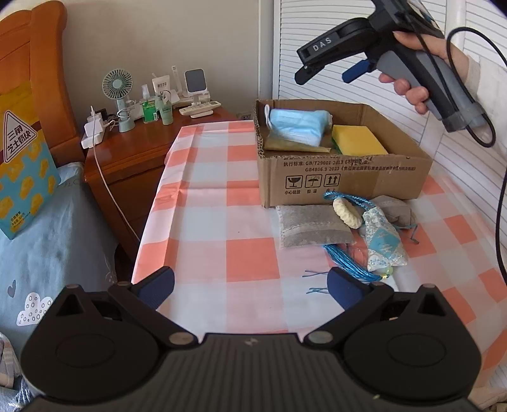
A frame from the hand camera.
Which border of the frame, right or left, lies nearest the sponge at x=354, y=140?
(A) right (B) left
(A) right

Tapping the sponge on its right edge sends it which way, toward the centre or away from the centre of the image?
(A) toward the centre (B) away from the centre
(A) toward the centre

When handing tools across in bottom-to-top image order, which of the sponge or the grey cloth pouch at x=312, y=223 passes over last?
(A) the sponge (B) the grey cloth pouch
(A) the sponge

